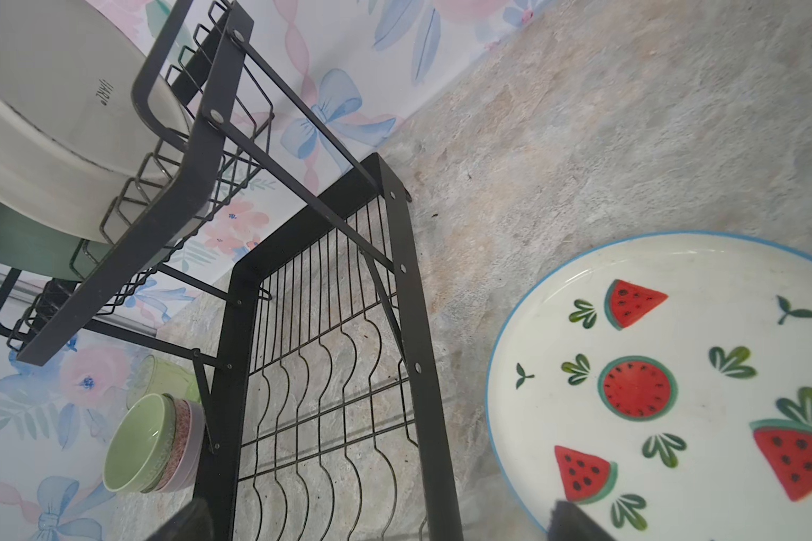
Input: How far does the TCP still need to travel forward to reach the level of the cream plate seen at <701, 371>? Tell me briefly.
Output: Estimated 11.2 centimeters.
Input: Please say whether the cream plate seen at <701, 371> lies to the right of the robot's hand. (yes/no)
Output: Yes.
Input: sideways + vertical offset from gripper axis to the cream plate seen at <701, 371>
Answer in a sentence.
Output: The gripper should go 19.4 centimeters to the right and 3.5 centimeters down.
